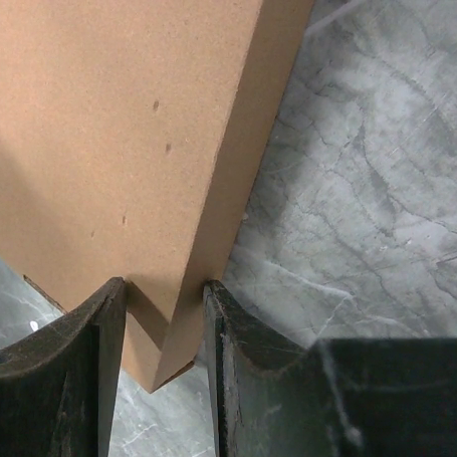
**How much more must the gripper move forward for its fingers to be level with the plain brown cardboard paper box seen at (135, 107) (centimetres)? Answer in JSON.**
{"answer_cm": 3.2}

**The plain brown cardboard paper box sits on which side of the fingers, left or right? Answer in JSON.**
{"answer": "left"}

